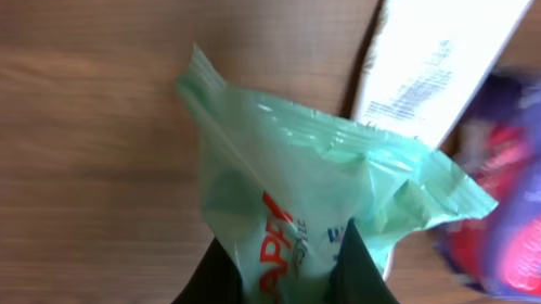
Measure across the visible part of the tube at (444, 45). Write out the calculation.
Physical size ≈ 7.1 cm
Endpoints: (375, 23), (495, 61)
Apparent size = sqrt((495 - 375)^2 + (61 - 23)^2) = 126 px
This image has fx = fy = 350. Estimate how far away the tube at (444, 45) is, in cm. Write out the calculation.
Depth = focal length * physical size / apparent size = 350 * 7.1 / 126 = 19.7 cm
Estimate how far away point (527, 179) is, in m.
0.18
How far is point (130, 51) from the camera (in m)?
0.21
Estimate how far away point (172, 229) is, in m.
0.23
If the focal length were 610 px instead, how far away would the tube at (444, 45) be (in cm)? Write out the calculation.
Depth = focal length * physical size / apparent size = 610 * 7.1 / 126 = 34.4 cm
